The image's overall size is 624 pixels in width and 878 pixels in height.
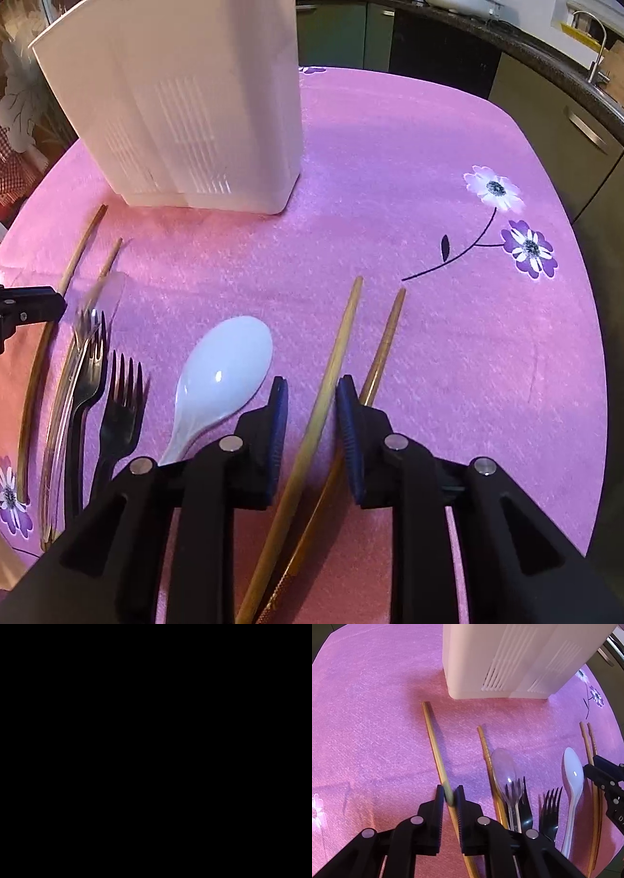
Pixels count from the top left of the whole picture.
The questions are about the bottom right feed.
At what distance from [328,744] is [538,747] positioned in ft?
0.734

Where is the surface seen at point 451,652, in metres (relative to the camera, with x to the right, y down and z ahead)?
(-0.010, -0.073, 0.099)

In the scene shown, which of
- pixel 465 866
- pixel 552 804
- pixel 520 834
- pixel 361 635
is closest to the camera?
pixel 520 834

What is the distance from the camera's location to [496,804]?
0.430 ft

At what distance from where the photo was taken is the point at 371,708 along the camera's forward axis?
0.135 meters

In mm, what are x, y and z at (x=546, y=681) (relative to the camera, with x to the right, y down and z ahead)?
(83, -71, 137)

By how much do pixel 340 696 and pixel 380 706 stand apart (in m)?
0.065

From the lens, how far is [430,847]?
0.205ft

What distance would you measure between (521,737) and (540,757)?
30 mm

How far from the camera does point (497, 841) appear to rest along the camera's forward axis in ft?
0.205

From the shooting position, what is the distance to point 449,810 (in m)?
0.122

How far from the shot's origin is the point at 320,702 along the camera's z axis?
12.4 centimetres

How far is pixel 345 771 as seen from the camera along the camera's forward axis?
0.369 ft

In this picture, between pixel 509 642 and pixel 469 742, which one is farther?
pixel 469 742

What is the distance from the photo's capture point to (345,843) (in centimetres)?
9.2

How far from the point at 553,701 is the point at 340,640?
1.222 feet

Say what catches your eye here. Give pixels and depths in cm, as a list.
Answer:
- wooden chopstick (434, 743): 13.5 cm
- white utensil holder (502, 649): 9.4 cm
- pink tablecloth (361, 712): 13.1 cm

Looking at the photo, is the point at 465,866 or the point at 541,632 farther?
the point at 465,866
